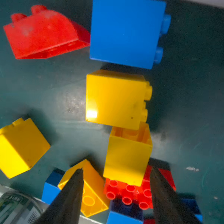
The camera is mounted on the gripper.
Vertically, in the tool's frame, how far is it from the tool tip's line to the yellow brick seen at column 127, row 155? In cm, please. 1.0 cm up
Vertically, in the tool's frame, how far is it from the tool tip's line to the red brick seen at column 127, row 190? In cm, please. 3.8 cm down
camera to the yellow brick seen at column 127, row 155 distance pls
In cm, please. 9.8 cm
